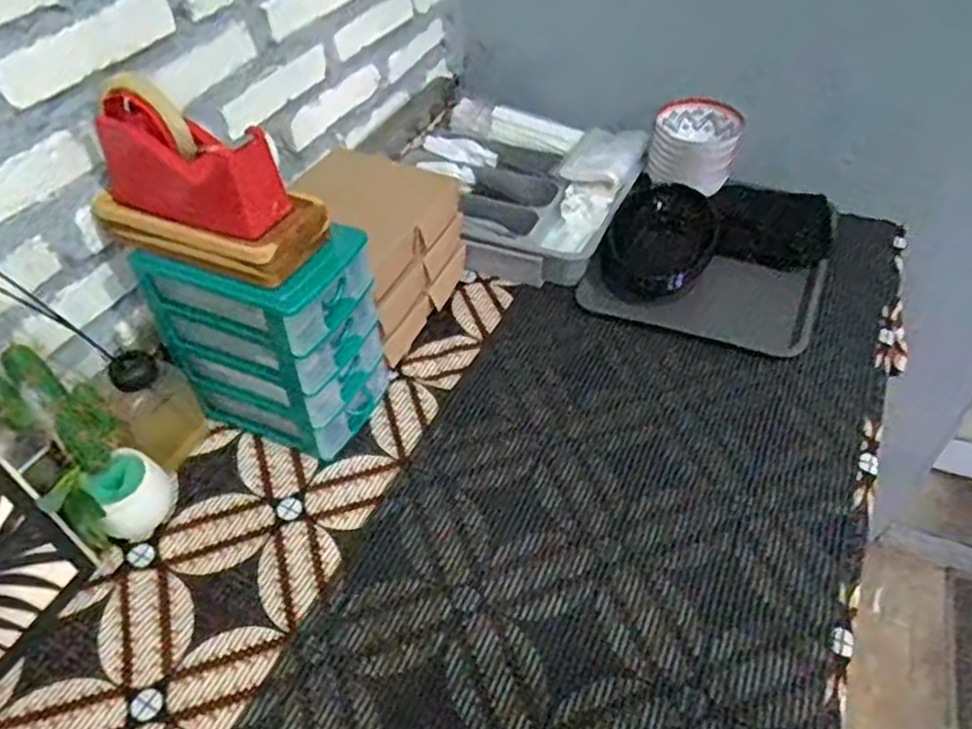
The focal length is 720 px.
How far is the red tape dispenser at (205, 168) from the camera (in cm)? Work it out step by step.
Edge pixels: (95, 123), (292, 206)
Real size ≈ 18.5 cm
Size in the image = √((292 - 95)² + (206 - 123)²) = 214 px
Depth = focal length · real size / size in the image = 720 · 18.5 / 214 = 62.2 cm
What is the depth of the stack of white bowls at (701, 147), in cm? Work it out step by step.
Edge pixels: (708, 98), (686, 187)
Real size ≈ 13.2 cm
Size in the image = √((708 - 686)² + (187 - 98)²) = 92 px
Depth = focal length · real size / size in the image = 720 · 13.2 / 92 = 103.3 cm
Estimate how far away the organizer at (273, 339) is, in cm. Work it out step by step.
Edge pixels: (136, 280), (374, 280)
Real size ≈ 24.9 cm
Size in the image = 374 - 136 = 238 px
Depth = focal length · real size / size in the image = 720 · 24.9 / 238 = 75.3 cm
